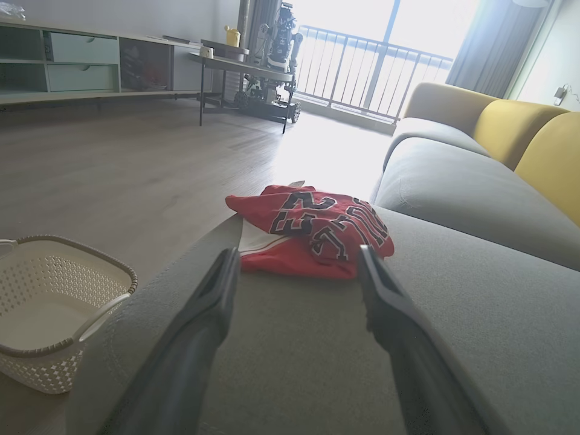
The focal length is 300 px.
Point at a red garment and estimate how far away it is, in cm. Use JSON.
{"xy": [318, 224], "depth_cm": 32.8}
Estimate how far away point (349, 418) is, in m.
0.22
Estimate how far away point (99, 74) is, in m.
1.54
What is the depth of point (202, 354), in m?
0.07
